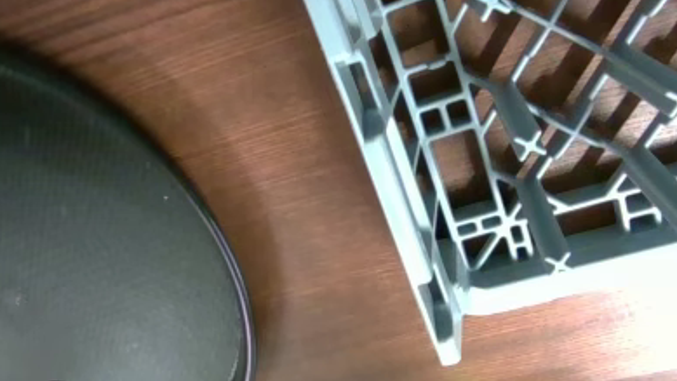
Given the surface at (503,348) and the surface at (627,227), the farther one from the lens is the surface at (503,348).
